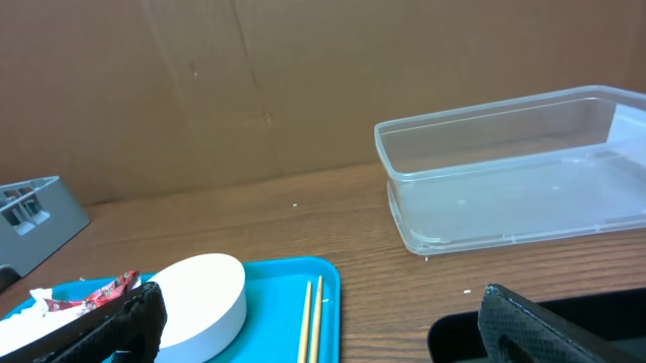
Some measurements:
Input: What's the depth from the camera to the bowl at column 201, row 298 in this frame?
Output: 32 cm
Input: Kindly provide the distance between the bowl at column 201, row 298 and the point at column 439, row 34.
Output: 51 cm
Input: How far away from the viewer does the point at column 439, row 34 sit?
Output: 52 cm
